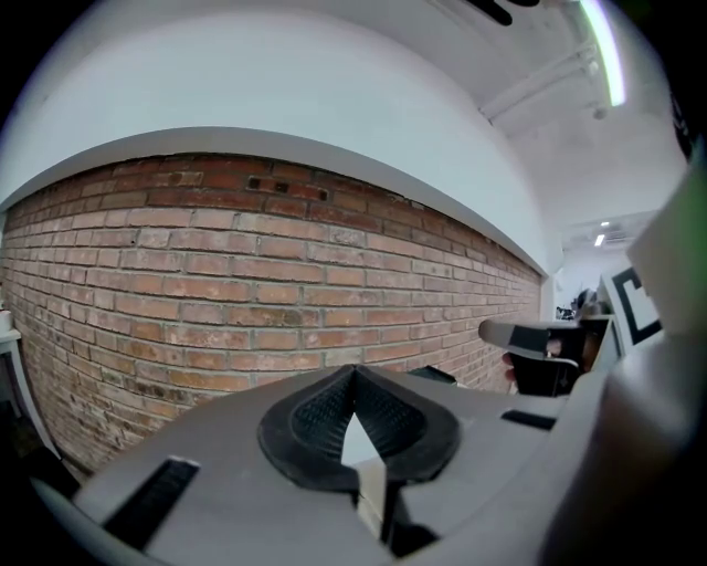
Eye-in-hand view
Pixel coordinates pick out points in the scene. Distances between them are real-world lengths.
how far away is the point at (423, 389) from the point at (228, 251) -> Just about 47 centimeters.
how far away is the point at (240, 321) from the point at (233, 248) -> Just about 18 centimeters.
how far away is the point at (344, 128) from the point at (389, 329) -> Just about 59 centimeters.
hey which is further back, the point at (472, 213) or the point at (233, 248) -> I'd go with the point at (472, 213).
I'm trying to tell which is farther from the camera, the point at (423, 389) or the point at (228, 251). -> The point at (228, 251) is further.
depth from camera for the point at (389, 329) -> 52 centimeters.
